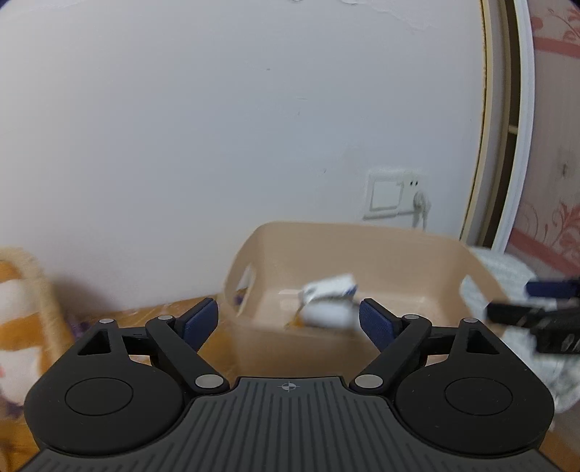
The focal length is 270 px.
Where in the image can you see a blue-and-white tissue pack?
(332,287)

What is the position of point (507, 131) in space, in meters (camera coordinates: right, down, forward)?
(0.612, -0.299, 0.528)

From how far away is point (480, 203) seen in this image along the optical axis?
619 mm

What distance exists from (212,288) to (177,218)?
5.03 inches

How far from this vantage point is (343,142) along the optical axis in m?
0.395

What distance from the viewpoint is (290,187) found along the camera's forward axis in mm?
392

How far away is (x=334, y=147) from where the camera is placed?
0.393 metres

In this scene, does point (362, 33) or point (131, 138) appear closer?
point (131, 138)

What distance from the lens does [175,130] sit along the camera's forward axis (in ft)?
0.963

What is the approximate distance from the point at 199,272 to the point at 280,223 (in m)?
0.144

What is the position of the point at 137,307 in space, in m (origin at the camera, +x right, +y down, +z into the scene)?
(-0.235, 0.108, 0.366)

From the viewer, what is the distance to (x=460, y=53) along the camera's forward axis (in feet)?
1.327

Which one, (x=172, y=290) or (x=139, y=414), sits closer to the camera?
(x=139, y=414)

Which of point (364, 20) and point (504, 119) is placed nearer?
point (364, 20)

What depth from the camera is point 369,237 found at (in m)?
0.369

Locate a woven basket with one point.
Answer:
[25, 298]

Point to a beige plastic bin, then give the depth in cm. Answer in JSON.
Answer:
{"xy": [366, 254], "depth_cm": 37.9}

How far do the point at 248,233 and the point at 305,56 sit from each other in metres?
0.270

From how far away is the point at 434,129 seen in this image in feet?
1.513

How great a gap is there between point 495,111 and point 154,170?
784 millimetres
